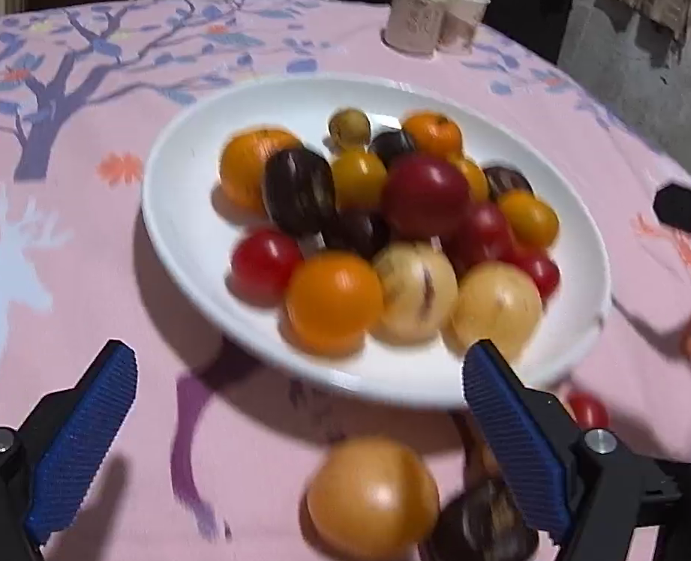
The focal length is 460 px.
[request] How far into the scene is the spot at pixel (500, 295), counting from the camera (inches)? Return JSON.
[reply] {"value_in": 7.4}
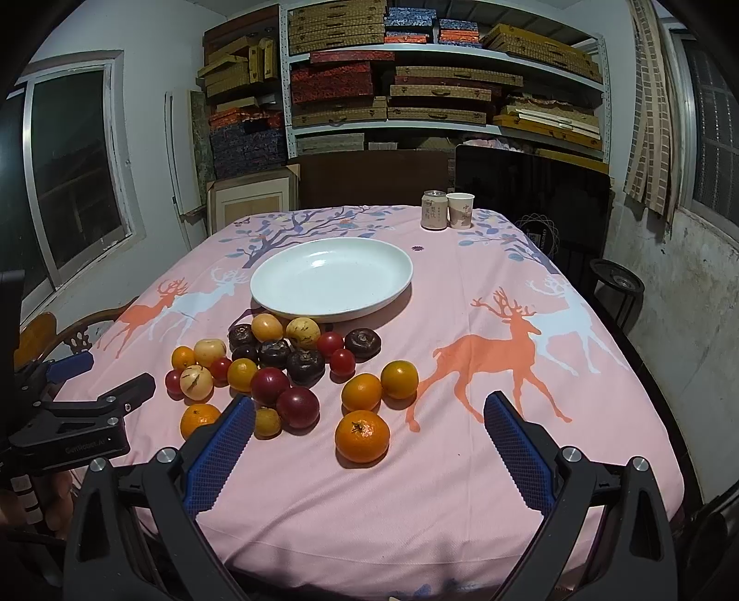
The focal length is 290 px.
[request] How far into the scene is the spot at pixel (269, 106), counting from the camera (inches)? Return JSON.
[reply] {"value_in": 64.4}
